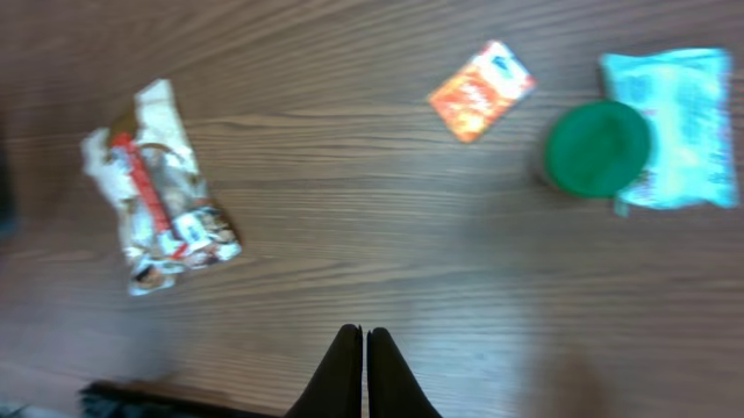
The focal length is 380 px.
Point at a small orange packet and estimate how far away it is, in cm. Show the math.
Pixel: (483, 89)
Opposite edges: (460, 68), (502, 115)
Size in the image = sqrt((502 - 460)^2 + (115 - 68)^2) = 63 px
True size: about 5.3 cm
Depth = focal length * true size / size in the image = 380 * 5.3 / 63 = 32.0 cm
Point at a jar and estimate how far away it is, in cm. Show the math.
Pixel: (598, 146)
Opposite edges: (595, 101), (595, 196)
Size in the image = 196 - 101 = 95 px
True size: about 6.3 cm
Depth = focal length * true size / size in the image = 380 * 6.3 / 95 = 25.2 cm
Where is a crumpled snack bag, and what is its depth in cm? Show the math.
Pixel: (157, 185)
Opposite edges: (118, 117), (187, 270)
Size in the image = sqrt((187 - 118)^2 + (270 - 117)^2) = 168 px
True size: about 20.7 cm
Depth = focal length * true size / size in the image = 380 * 20.7 / 168 = 46.8 cm
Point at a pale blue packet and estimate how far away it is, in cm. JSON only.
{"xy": [677, 122], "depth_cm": 28.0}
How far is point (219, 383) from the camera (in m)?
0.487
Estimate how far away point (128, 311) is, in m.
0.517
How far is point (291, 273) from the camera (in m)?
0.431
